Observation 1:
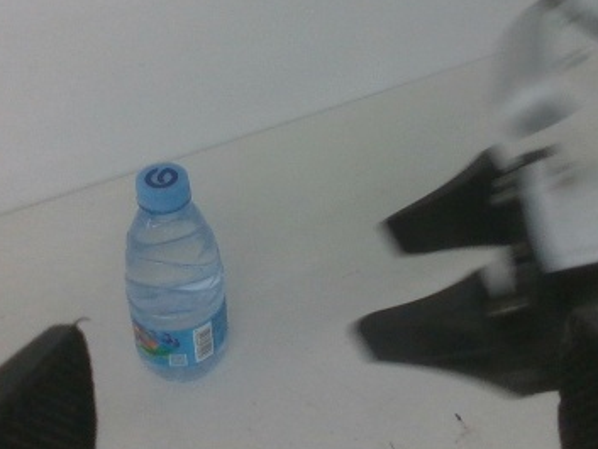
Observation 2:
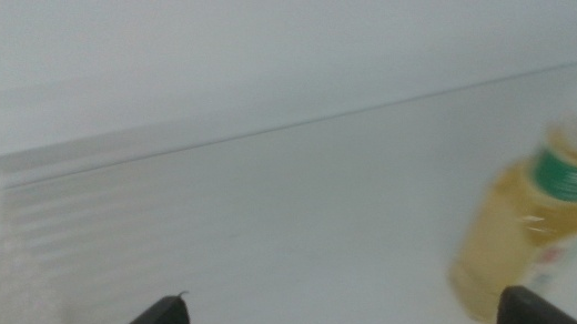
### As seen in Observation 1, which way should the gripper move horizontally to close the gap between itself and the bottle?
Left

